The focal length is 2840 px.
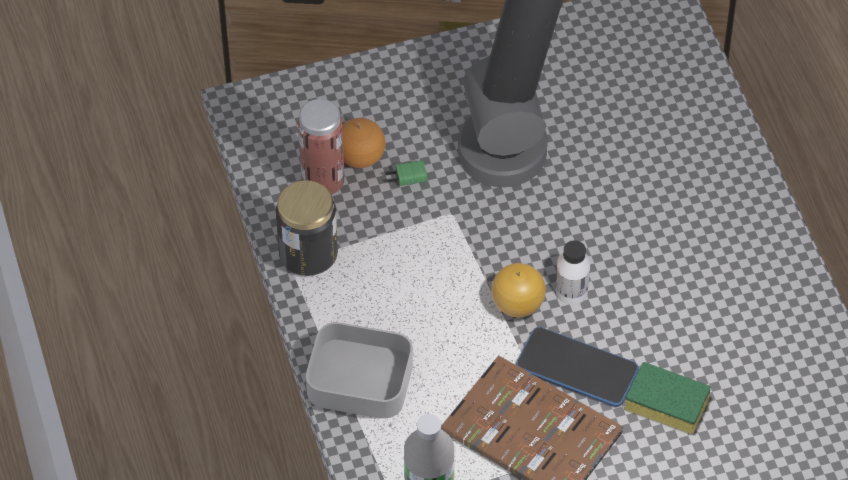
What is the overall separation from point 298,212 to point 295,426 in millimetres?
982

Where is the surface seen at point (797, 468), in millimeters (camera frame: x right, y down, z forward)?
(485, 297, 3696)

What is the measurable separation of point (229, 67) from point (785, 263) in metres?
1.444

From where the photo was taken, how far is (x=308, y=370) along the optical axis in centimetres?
373.8

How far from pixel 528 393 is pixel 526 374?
3.0 centimetres

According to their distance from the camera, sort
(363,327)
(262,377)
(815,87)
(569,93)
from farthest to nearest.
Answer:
(815,87), (262,377), (569,93), (363,327)

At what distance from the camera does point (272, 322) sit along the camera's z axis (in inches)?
190.04

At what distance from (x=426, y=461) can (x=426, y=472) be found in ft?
0.058

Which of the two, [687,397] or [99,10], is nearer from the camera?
[687,397]

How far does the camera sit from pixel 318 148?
3859mm

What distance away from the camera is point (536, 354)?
3.790 meters

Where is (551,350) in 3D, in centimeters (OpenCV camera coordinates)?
(17.0, 14.7, 379.4)

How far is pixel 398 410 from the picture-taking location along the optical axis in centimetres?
374.2

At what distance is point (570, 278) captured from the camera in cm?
379.8

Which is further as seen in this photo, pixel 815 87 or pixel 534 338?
pixel 815 87

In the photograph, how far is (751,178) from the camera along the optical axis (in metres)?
3.970

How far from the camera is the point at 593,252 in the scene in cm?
389.8

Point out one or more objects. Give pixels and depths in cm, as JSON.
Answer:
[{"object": "jar", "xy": [306, 228], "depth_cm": 378.5}, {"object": "book", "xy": [531, 426], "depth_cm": 372.0}]
